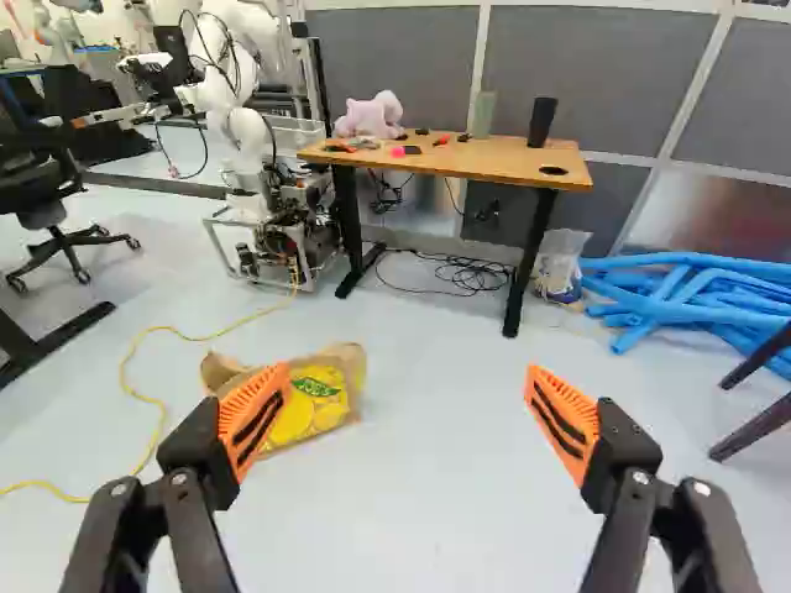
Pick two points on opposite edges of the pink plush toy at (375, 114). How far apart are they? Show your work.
Physical span ≈ 23.6 cm
Edge pixels: (346, 114), (402, 114)
Span in the image = 402 - 346 = 56 px
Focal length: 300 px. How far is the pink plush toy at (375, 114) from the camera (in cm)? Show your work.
Distance = focal length * physical span / span in the image = 300 * 23.6 / 56 = 126.4 cm
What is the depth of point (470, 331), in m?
1.369
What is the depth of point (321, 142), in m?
1.225
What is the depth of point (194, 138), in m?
4.096
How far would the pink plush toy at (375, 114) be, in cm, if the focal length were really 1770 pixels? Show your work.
Distance = focal length * physical span / span in the image = 1770 * 23.6 / 56 = 745.9 cm
